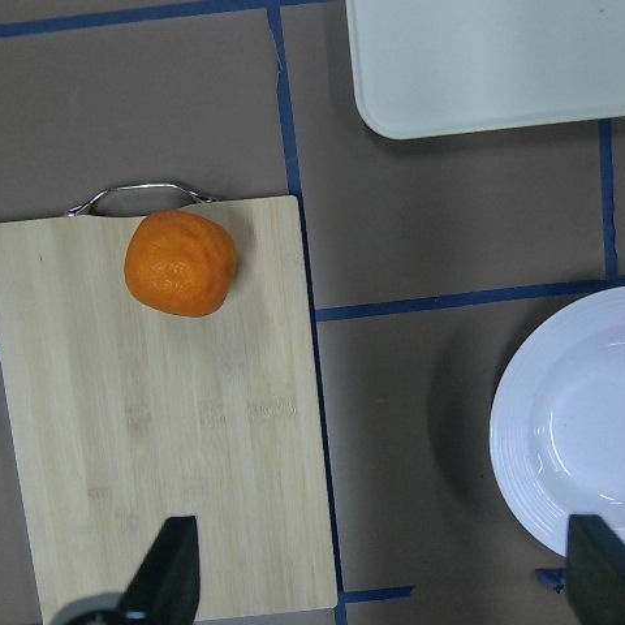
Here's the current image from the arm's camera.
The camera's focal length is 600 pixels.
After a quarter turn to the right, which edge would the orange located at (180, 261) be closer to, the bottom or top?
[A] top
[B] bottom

A

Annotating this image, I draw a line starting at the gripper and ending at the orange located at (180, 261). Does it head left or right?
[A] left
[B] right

A

